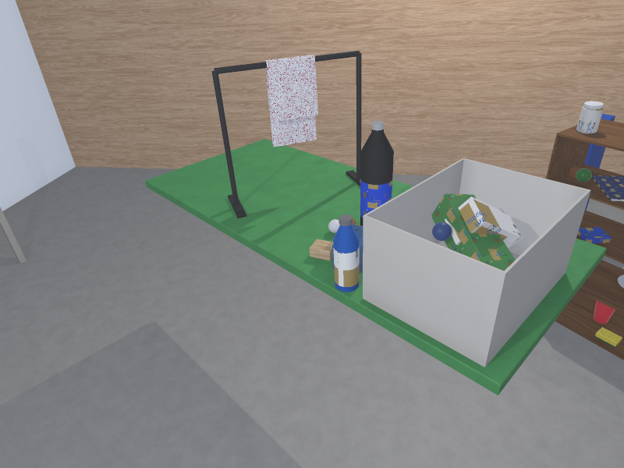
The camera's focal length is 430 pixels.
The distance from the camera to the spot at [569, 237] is 0.942 meters.
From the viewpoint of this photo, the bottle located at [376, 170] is 1.144 meters away.
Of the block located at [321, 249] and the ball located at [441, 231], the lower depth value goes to the ball.
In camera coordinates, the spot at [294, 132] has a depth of 1.400 meters.
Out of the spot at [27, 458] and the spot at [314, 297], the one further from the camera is the spot at [314, 297].
